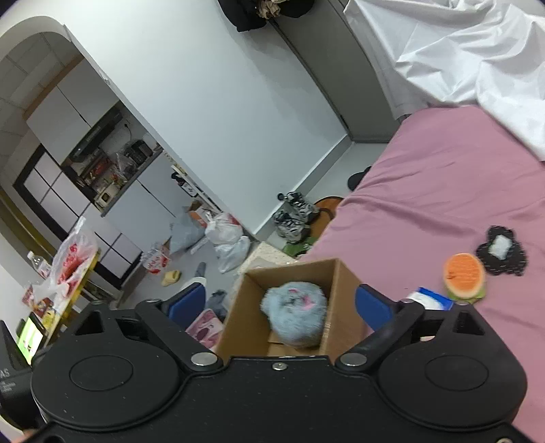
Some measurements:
the point at (140, 178) observed depth ... 196.4 centimeters
farther from camera (the blue-and-white packet vs the point at (95, 207)) ... the point at (95, 207)
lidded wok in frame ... 0
depth of the point at (237, 119) ... 117.1 centimeters
